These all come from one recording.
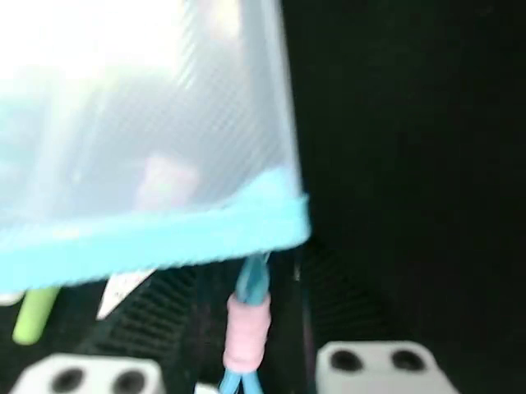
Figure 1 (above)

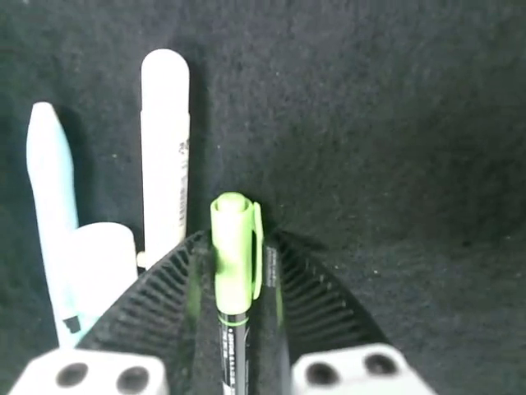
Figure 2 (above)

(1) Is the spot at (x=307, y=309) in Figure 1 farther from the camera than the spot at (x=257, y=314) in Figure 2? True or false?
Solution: False.
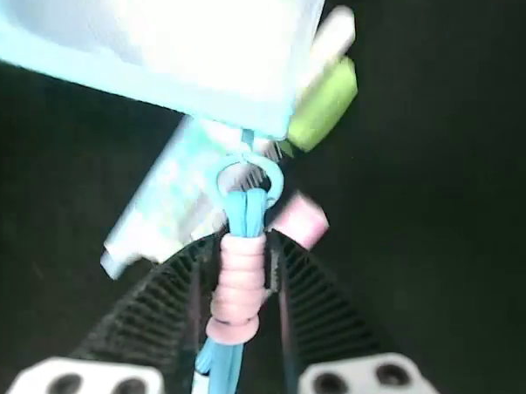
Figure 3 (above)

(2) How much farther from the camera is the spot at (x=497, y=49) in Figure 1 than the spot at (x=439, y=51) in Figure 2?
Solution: 38 millimetres.
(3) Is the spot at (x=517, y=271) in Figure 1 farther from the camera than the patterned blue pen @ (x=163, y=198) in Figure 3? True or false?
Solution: False.
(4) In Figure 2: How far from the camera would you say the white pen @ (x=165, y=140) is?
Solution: 102 millimetres.
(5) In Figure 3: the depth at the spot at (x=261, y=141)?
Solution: 180 millimetres.
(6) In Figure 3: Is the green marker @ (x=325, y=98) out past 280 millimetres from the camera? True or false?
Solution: False.
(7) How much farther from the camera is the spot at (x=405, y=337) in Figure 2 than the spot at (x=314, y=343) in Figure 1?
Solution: 58 millimetres.
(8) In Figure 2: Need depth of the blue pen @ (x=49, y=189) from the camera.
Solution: 111 millimetres.
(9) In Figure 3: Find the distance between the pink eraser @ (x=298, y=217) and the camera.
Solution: 189 millimetres.
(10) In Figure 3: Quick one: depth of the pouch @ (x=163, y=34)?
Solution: 171 millimetres.
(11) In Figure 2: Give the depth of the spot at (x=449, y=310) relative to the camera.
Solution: 135 millimetres.
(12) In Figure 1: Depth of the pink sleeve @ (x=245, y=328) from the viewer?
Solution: 127 millimetres.
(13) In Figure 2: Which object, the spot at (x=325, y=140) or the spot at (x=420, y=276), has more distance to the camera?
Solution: The spot at (x=420, y=276).
